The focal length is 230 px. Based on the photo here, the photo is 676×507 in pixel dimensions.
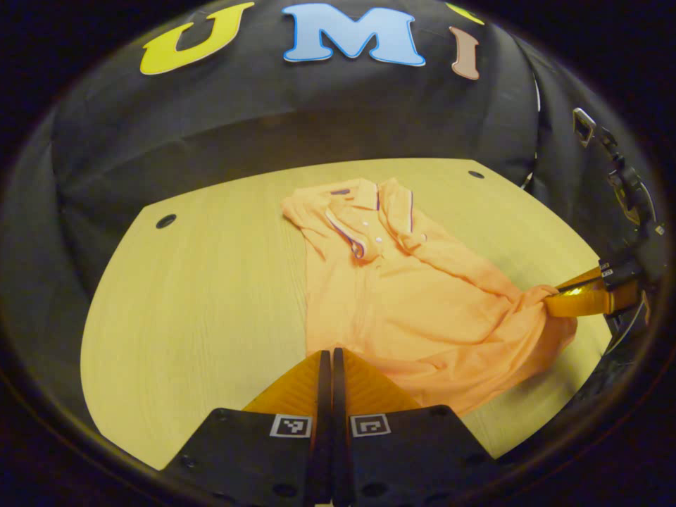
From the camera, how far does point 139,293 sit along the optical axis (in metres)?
0.263

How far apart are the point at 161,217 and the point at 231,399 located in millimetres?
530

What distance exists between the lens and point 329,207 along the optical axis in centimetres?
38.0

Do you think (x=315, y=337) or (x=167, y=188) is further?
(x=167, y=188)

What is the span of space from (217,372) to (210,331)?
6.0cm

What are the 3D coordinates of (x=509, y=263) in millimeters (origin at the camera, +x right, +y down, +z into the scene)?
(295, 16, 305)

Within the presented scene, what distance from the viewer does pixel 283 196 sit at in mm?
472

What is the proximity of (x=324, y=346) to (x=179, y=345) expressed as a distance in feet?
0.588

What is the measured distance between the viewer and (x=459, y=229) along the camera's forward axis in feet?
1.222

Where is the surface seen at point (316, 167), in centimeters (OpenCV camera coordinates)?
(-5.9, -27.4, 59.1)

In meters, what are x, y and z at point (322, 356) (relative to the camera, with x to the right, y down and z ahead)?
(-0.009, 0.071, 0.124)

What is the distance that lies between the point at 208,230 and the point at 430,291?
1.308 feet

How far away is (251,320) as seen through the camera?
0.239 metres

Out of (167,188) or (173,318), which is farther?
(167,188)

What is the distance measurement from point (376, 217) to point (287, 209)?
15.8cm

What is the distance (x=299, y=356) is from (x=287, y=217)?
0.915 feet

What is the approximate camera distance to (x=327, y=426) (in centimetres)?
6.0

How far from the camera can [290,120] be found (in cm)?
47.3

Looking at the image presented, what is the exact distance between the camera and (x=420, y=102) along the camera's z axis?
49.5 centimetres

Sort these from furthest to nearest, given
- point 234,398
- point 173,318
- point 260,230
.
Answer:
point 260,230, point 173,318, point 234,398

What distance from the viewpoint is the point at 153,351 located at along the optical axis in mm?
188

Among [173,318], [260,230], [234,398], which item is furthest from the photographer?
[260,230]

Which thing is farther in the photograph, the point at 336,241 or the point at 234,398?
the point at 336,241
